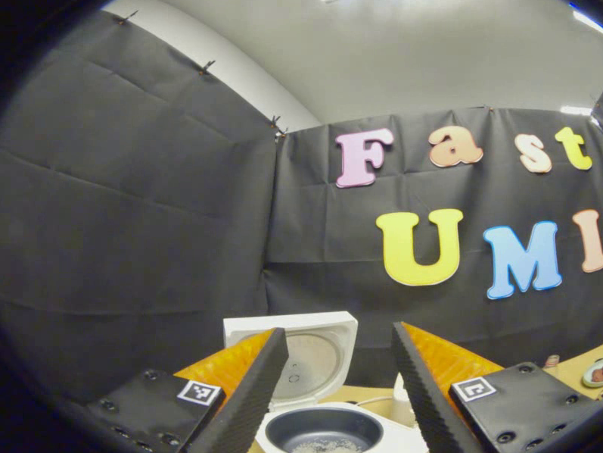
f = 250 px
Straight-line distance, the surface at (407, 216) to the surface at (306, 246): 44.7 cm.
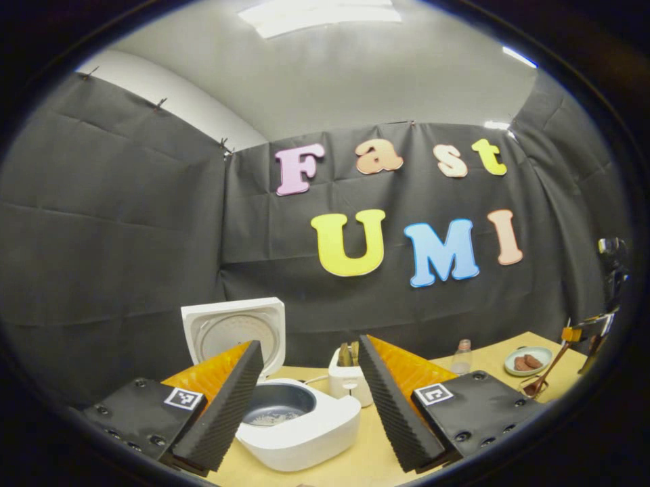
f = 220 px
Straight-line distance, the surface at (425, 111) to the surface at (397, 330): 290.8 cm.
